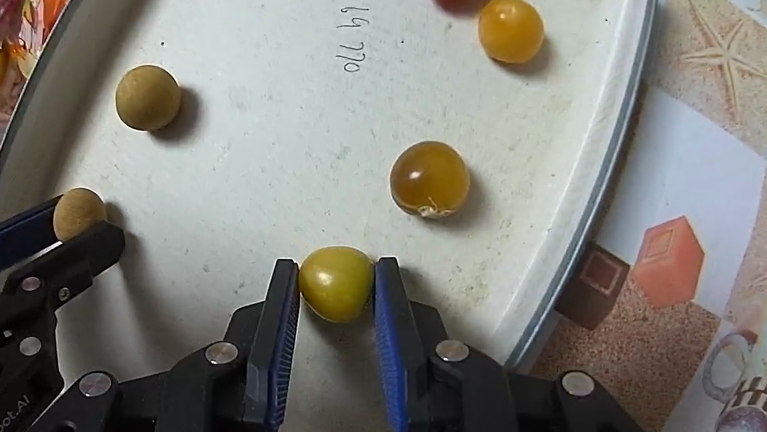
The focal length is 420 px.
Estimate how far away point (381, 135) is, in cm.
13.6
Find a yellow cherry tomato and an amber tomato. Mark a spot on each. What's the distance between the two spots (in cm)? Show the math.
Yellow cherry tomato: at (335, 282), depth ≈ 11.1 cm
Amber tomato: at (428, 179), depth ≈ 11.1 cm
Difference across the image ≈ 3.7 cm
Depth difference = 11.1 - 11.1 = 0.0 cm
Straight-line distance = √(difference across the image² + depth difference²) = √(3.7² + 0.0²) = 3.7 cm
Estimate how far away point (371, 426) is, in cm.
12.1
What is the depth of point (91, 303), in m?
0.157
